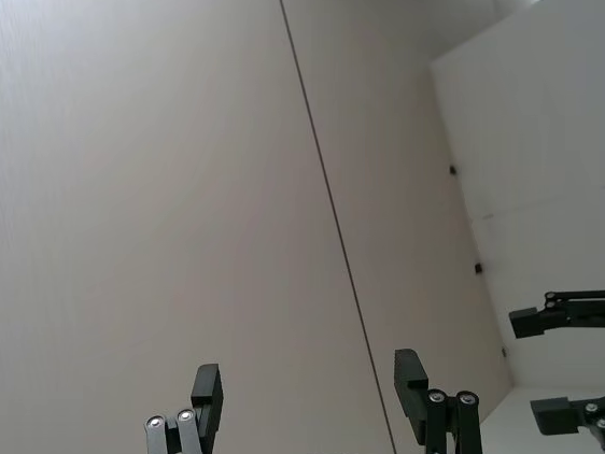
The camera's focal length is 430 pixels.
(1) is the surface at (x=317, y=8) closer than 1.6 meters to the camera
Solution: yes
(2) Estimate the distance from the camera to the surface at (x=166, y=138). Roughly is fine.
Solution: Approximately 0.43 meters.
(3) Looking at this photo, is the surface at (x=452, y=195) or the surface at (x=127, y=30) farther from where the picture was taken?
Solution: That's the surface at (x=452, y=195).
(4) Depth to the surface at (x=160, y=303), please. Roughly is fine.
Solution: Its depth is about 0.39 meters.
(5) Which of the surface at (x=135, y=200) and the surface at (x=456, y=354) is at the front, depth-wise?
Solution: The surface at (x=135, y=200).
(6) What distance separates the surface at (x=160, y=303) from the surface at (x=456, y=354)? Roughly is fine.
Solution: roughly 0.54 meters
(7) Tell me how far it is between the surface at (x=166, y=138) and the surface at (x=127, y=30). Roughly is fine.
Solution: It's about 0.12 meters.
